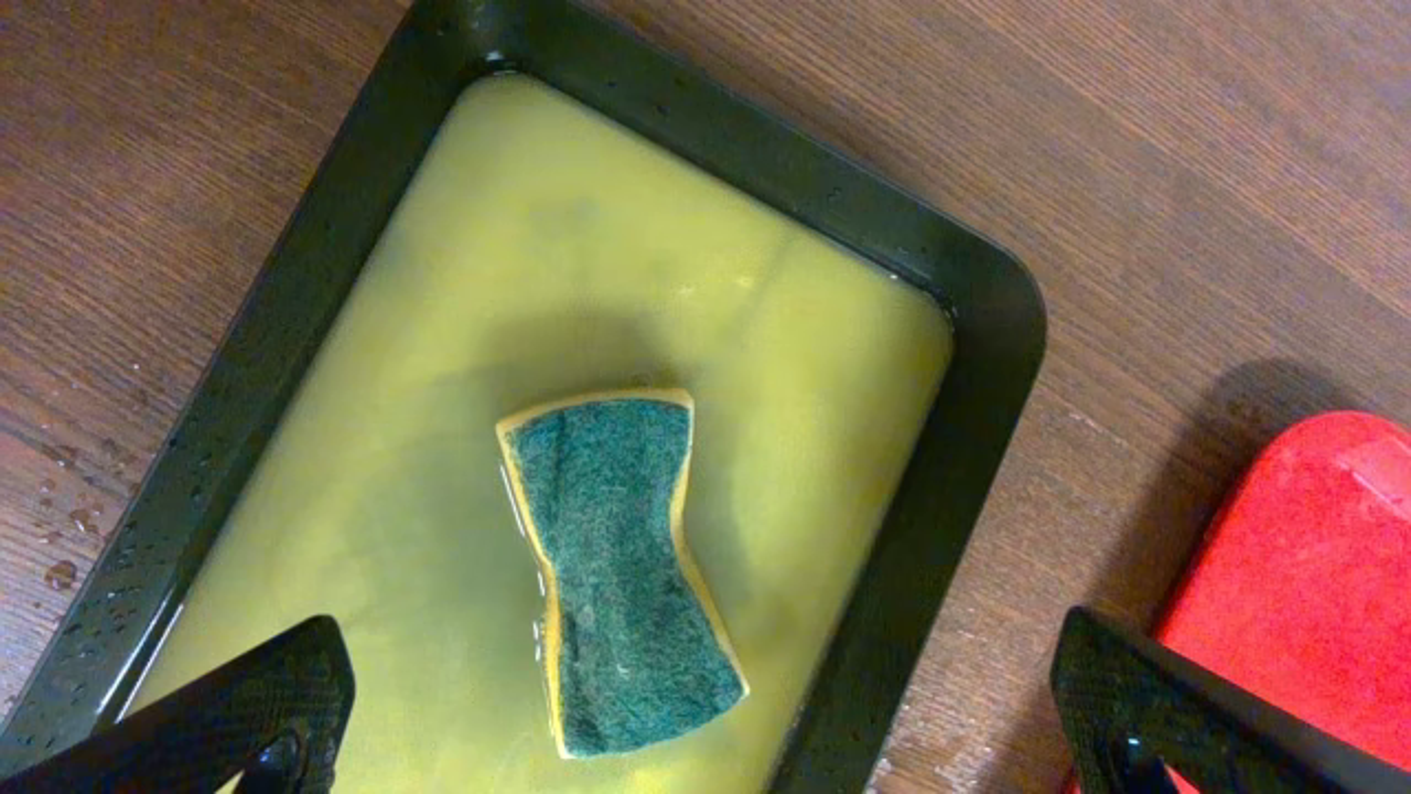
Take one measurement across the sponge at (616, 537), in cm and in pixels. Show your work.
Physical span ≈ 9.2 cm
Edges: (589, 394), (655, 741)
Apparent span = √((655 − 589)² + (741 − 394)²) = 353 px
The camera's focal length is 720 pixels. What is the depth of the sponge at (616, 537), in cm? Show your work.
Distance from the camera = focal length × physical span ÷ apparent span = 720 × 9.2 ÷ 353 = 18.8 cm
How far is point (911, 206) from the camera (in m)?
0.199
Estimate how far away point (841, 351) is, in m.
0.229
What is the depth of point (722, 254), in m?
0.223
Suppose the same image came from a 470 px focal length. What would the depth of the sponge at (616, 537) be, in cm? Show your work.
Distance from the camera = focal length × physical span ÷ apparent span = 470 × 9.2 ÷ 353 = 12.2 cm
